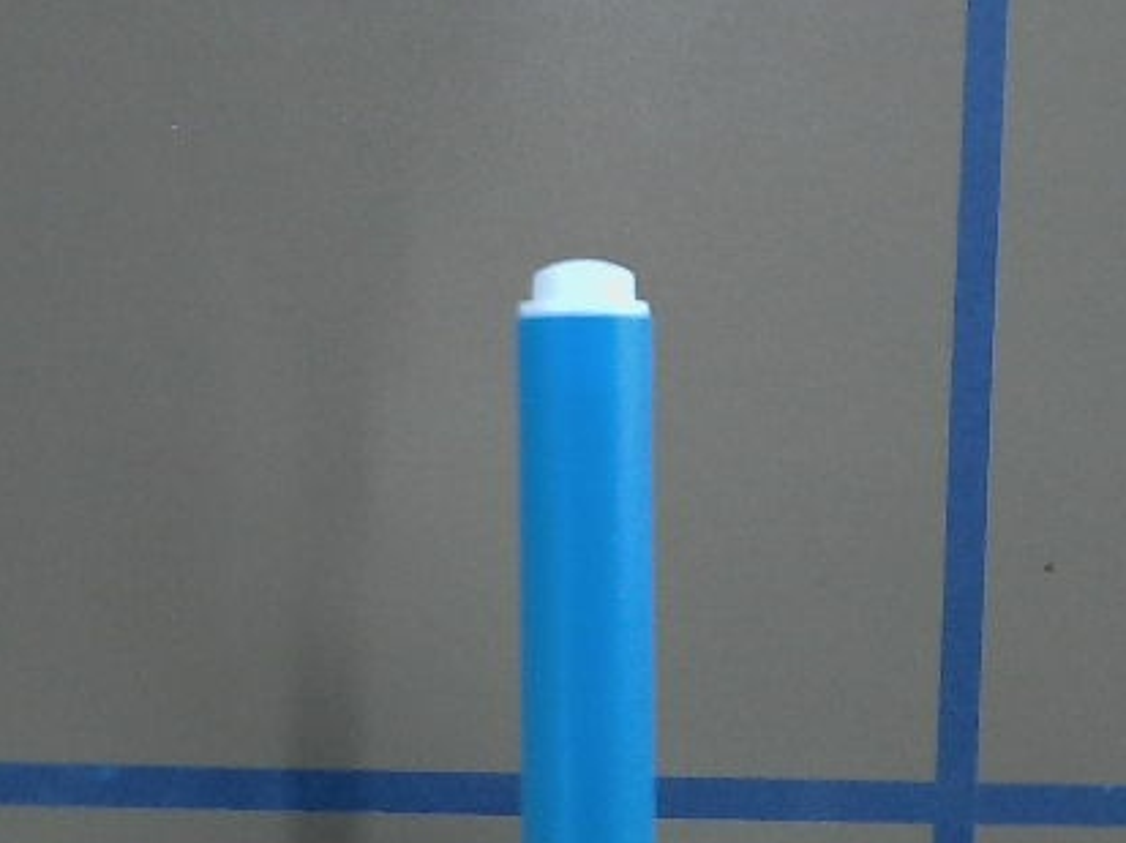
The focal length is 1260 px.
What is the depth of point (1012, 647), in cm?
30.4
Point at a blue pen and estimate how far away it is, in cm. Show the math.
Position in the image: (582, 320)
Endpoints: (526, 618), (654, 617)
Size in the image = √((654 − 526)² + (618 − 617)²) = 128 px
Actual size ≈ 1.4 cm
Depth = focal length × actual size ÷ size in the image = 1260 × 1.4 ÷ 128 = 13.8 cm
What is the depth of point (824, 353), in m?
0.302
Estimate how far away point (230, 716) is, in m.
0.294
